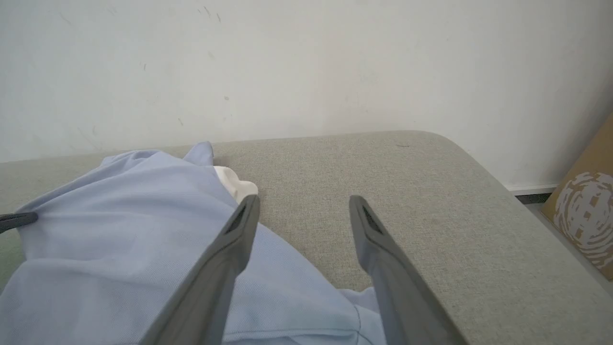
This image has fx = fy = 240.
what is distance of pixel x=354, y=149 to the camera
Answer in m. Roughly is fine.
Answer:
0.40 m
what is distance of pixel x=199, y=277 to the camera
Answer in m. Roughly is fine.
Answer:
0.07 m
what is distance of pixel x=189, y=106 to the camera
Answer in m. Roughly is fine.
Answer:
0.54 m
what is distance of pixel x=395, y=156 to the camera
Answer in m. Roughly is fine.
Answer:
0.38 m
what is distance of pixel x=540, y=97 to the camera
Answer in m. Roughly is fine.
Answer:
0.55 m
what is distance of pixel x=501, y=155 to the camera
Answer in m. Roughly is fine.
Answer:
0.66 m
